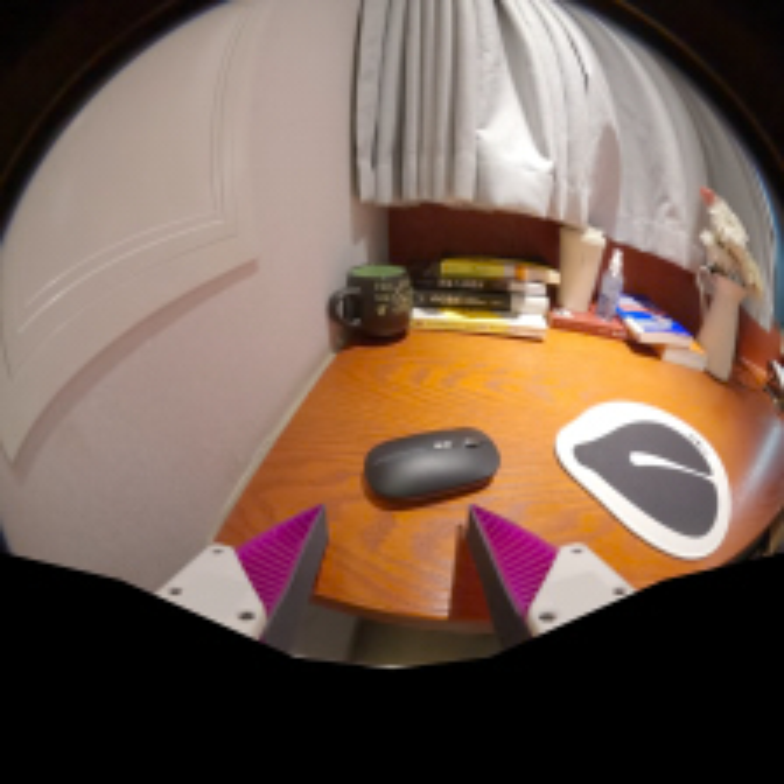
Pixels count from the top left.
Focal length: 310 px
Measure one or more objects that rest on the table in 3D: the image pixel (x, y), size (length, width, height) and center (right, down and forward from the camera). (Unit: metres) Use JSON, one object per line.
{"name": "black computer mouse", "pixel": [432, 463], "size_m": [0.100, 0.044, 0.031], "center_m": [0.031, 0.059, 0.226]}

